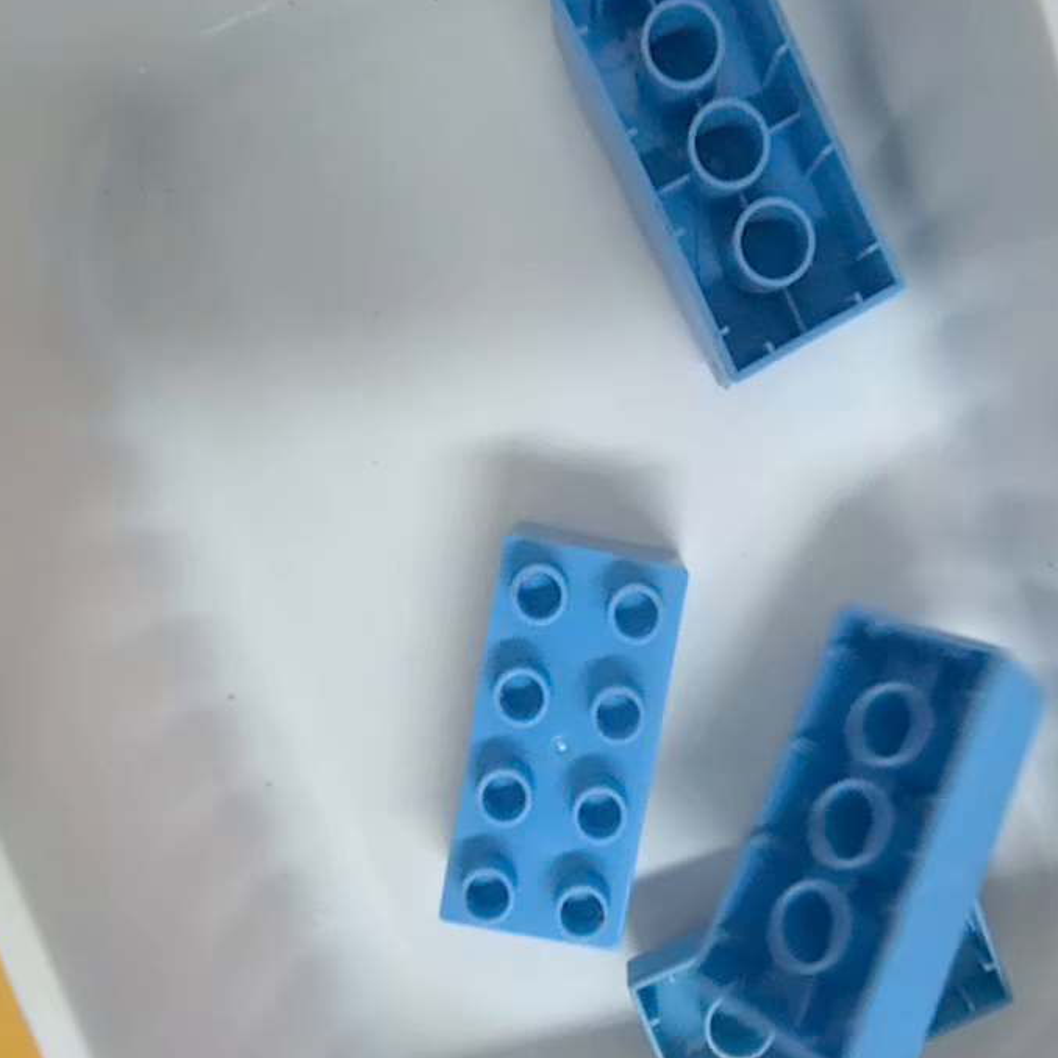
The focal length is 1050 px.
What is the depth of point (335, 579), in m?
0.192
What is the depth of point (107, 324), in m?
0.180
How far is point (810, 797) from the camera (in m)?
0.168
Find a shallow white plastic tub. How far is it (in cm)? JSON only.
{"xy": [199, 297], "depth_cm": 18.5}
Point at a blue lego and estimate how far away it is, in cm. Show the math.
Position in the image: (679, 44)
Edges: (625, 182), (818, 97)
Span in pixels = sqrt((818 - 625)^2 + (182 - 97)^2) = 211 px
Actual span ≈ 3.3 cm
Depth = focal length * actual span / span in pixels = 1050 * 3.3 / 211 = 16.4 cm
